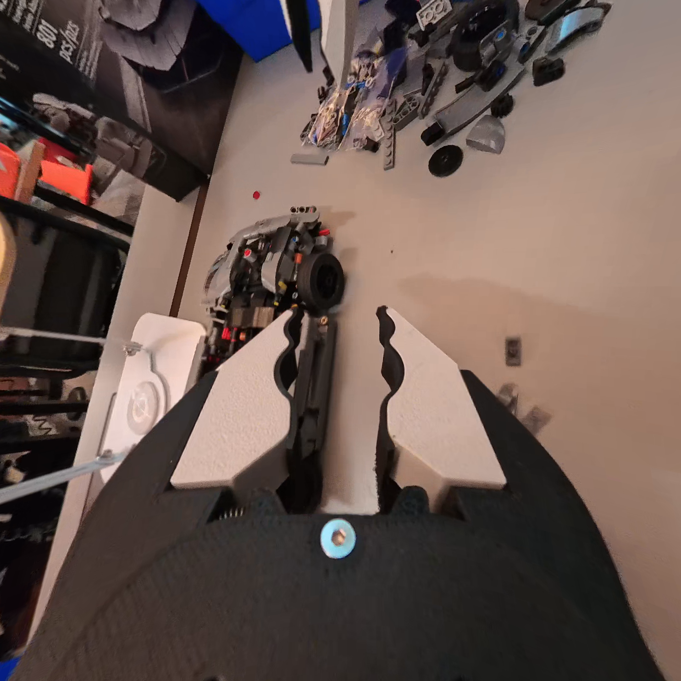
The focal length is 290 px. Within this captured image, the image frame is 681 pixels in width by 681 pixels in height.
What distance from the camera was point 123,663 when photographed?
3.7 cm

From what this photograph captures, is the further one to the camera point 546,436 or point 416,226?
point 416,226

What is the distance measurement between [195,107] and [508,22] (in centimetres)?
33.0

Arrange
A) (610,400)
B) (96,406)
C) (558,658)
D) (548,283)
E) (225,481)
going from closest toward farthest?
(558,658), (225,481), (610,400), (548,283), (96,406)

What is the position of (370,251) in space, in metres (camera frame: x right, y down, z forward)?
(0.024, -0.073, 0.234)

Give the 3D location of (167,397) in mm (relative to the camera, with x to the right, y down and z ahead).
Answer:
(-201, 67, 332)

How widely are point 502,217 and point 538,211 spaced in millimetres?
20

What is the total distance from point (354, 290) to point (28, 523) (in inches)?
90.41

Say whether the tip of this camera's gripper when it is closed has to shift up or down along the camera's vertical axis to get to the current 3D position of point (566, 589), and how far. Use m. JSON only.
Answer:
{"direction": "down", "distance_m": 0.056}

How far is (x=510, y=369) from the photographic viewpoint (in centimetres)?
17.2

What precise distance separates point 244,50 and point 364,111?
0.736ft

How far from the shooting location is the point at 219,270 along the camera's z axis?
0.254 m

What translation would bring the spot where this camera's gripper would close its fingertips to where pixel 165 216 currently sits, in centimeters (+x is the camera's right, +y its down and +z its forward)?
(-25.3, -16.3, 26.0)

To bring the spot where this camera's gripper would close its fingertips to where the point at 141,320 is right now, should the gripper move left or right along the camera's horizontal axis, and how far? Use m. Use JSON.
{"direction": "left", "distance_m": 0.273}

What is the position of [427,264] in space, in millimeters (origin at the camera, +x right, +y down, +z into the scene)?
(63, -55, 209)

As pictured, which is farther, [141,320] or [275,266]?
[141,320]

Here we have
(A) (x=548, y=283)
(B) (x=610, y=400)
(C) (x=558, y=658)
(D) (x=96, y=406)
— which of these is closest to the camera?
(C) (x=558, y=658)

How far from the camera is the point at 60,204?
4.573 feet

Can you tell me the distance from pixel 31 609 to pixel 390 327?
248.3 centimetres

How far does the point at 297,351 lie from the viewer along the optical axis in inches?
7.94

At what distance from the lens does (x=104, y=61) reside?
0.266 m

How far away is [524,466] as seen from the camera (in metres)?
0.065

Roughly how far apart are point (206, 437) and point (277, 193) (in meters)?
0.293

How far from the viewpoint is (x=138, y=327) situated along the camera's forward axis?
0.393 meters

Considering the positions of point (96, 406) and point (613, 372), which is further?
point (96, 406)

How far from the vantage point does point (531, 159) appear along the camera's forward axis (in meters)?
0.185

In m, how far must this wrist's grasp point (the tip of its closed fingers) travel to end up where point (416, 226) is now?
0.113
